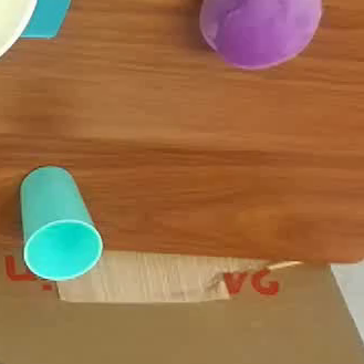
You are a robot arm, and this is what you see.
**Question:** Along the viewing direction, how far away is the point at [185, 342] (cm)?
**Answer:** Depth: 59.9 cm.

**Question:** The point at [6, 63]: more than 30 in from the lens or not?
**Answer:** no

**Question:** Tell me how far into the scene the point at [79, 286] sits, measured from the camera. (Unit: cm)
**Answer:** Somewhere near 59.4 cm.

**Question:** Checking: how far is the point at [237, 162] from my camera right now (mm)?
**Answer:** Its depth is about 585 mm.

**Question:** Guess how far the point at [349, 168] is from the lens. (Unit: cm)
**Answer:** 61.5 cm from the camera.

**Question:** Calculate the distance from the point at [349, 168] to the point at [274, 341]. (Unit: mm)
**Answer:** 137 mm

